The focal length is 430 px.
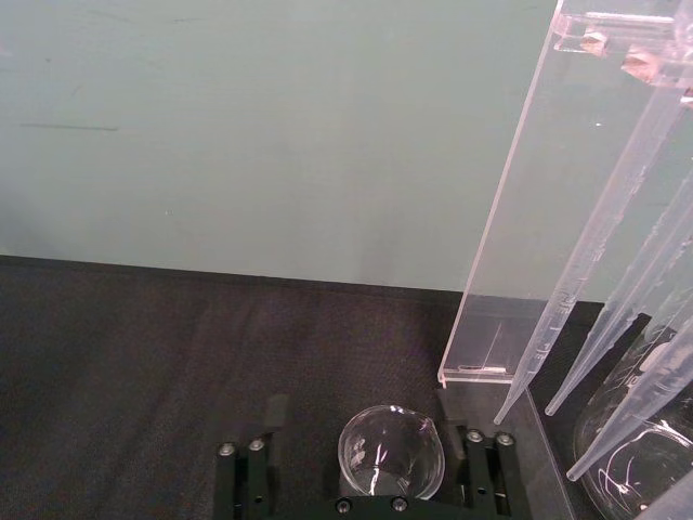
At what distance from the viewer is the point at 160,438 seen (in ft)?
0.670

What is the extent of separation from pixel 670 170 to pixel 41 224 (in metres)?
0.858

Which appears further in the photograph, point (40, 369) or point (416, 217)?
point (416, 217)

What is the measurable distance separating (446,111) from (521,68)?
0.086m

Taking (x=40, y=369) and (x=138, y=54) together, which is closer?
(x=40, y=369)

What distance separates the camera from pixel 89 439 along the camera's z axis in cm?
20.1

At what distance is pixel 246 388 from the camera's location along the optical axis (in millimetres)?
229

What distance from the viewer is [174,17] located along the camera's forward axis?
17.29 inches

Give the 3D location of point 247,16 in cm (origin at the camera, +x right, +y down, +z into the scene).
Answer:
(-10.0, -25.1, 43.4)

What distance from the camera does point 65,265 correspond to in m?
0.292

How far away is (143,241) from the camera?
2.112 feet

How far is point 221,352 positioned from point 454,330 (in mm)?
132

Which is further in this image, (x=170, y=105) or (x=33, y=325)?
(x=170, y=105)

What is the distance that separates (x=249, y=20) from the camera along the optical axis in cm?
43.6

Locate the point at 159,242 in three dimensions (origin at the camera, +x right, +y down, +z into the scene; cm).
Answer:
(-28.1, -2.9, 64.4)

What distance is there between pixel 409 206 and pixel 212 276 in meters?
0.345

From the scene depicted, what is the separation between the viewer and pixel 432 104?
0.480 meters
